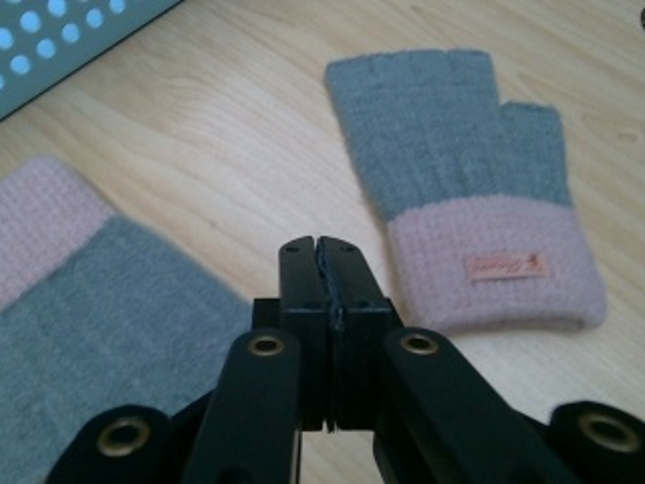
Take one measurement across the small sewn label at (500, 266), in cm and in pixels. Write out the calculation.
True span: about 3.4 cm
Edges: (466, 268), (547, 264)
Apparent span = sqrt((547 - 466)^2 + (268 - 264)^2) = 81 px
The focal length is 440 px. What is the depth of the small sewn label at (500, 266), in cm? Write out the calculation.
Depth = focal length * true span / apparent span = 440 * 3.4 / 81 = 18.5 cm
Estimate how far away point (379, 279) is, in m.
0.19
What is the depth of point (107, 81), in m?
0.24
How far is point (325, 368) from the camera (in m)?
0.08
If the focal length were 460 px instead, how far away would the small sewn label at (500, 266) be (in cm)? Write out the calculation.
Depth = focal length * true span / apparent span = 460 * 3.4 / 81 = 19.3 cm
